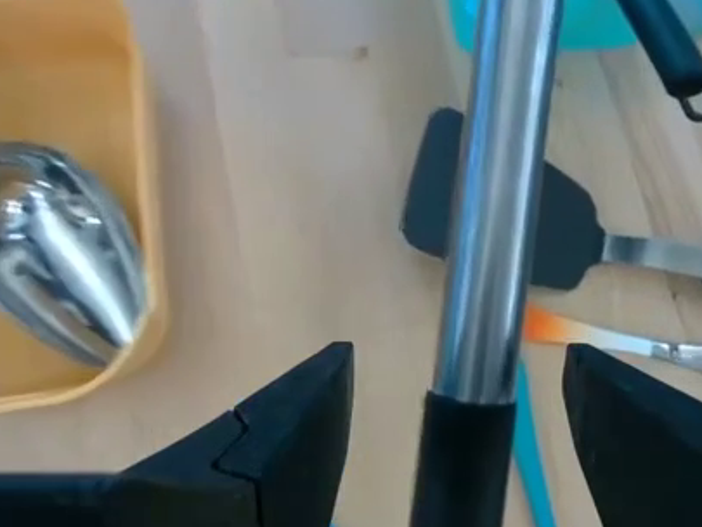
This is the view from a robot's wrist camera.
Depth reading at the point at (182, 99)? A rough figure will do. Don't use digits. Thirty-four centimetres.
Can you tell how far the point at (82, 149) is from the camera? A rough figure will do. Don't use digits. Thirty-three centimetres.
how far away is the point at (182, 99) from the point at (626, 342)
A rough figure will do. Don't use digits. Twenty-nine centimetres.
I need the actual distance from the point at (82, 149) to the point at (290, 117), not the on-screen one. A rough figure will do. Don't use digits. Twelve centimetres.
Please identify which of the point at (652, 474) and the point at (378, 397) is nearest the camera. The point at (652, 474).
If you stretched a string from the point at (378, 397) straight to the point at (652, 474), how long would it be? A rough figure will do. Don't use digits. Twenty-four centimetres.
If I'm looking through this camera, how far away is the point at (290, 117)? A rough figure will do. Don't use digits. Thirty-four centimetres.
